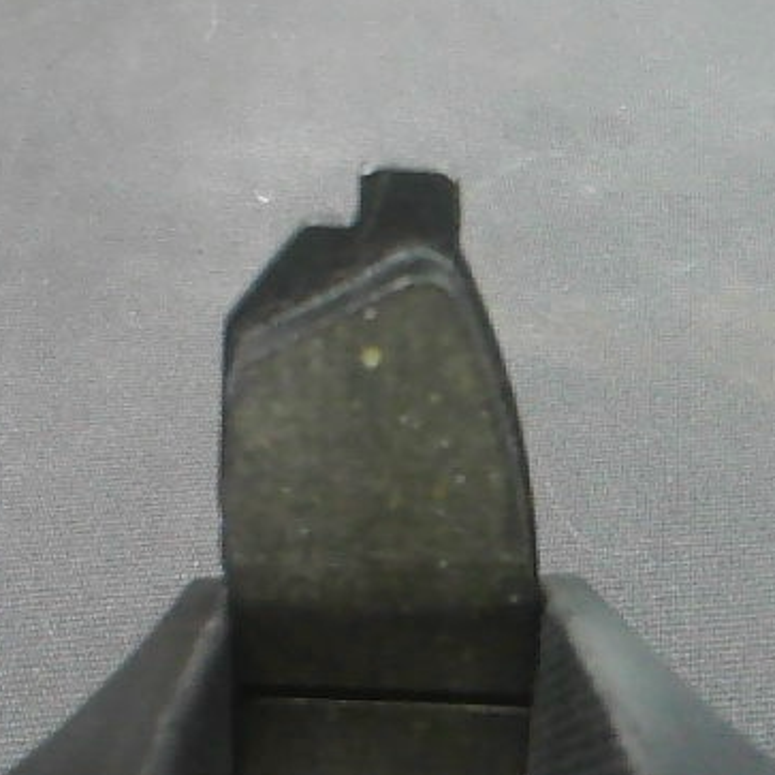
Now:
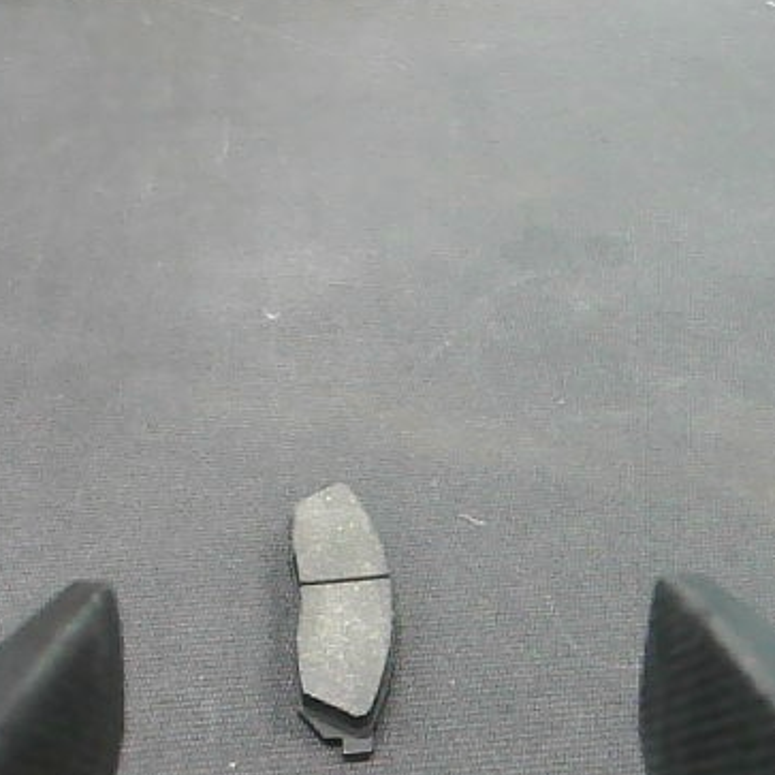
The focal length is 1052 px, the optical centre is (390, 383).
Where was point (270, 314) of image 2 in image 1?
[262, 197]
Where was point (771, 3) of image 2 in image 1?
out of view
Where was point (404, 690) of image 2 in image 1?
hidden
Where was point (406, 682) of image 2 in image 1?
hidden
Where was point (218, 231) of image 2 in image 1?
[208, 110]
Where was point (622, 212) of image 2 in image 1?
[630, 91]
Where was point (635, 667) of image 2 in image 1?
[635, 553]
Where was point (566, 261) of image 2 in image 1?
[572, 142]
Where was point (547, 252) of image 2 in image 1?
[552, 134]
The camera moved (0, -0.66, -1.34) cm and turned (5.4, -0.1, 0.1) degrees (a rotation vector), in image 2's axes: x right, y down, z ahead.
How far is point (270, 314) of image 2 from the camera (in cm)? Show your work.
In image 1: (262, 197)
Lens distortion: small
Corrected for the turn = (262, 197) rotated by (-5.4, 0.1, -0.1) degrees = (265, 298)
Shift in y = 298 - 314 = -16 px
Pixels from centre = 298 - 383 = -85 px
Depth = (focal length · move down - pixels from centre · move ahead) / shift = (1052 · (-0.66) - (-85) · (-1.34)) / (-16) = (-694.32 - 113.9) / (-16) = -808.22 / (-16) = 50.5 cm
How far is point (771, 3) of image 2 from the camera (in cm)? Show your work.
In image 1: out of view, so can't triangulate
Depth ≈ 87.1 cm
